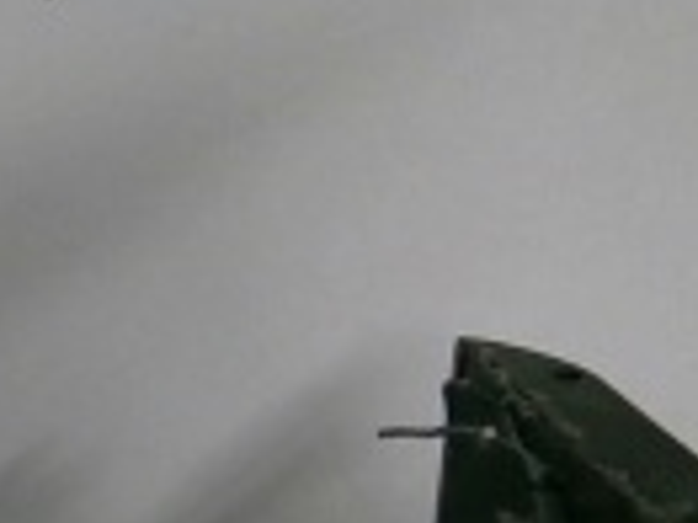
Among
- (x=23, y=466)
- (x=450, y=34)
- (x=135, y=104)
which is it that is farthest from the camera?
(x=450, y=34)

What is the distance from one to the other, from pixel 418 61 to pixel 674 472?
89 millimetres

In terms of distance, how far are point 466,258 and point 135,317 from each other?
42 millimetres

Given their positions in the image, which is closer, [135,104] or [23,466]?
[23,466]

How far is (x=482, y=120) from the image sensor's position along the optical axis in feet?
0.52

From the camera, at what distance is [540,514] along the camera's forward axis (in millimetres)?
84

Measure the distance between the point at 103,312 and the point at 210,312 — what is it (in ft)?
0.04

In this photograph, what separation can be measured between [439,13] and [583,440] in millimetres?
93

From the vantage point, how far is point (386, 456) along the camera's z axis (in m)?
0.13

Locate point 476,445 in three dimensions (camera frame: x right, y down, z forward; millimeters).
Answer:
(9, 14, 93)

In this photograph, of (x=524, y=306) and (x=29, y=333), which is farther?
(x=524, y=306)

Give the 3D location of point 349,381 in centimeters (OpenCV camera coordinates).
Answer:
(0.0, 1.4, 13.4)

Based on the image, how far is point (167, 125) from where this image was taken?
0.14 m

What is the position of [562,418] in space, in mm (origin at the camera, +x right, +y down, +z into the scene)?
(15, 12, 88)

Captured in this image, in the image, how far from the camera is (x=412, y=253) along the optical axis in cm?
14.5

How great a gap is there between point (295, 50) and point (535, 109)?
3.2cm

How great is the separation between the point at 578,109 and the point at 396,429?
0.181 feet

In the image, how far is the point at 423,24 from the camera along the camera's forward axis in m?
0.16

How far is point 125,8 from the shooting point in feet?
0.49

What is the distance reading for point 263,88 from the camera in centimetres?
15.0

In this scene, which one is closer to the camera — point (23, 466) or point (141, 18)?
point (23, 466)

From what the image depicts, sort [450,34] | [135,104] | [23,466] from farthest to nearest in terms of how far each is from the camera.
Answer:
[450,34] → [135,104] → [23,466]

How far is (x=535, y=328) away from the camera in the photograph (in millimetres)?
146
